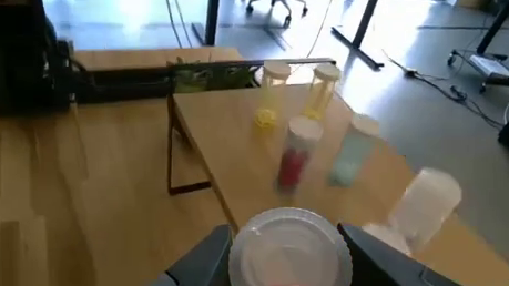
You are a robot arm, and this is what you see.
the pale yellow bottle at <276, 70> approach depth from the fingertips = 24.3 centimeters.
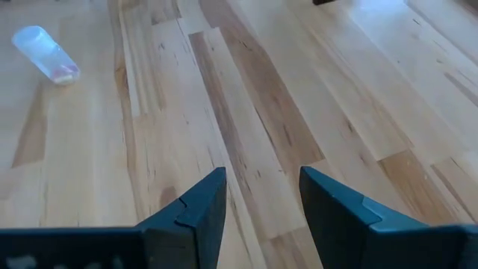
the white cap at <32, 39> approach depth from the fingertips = 17.0 centimeters.
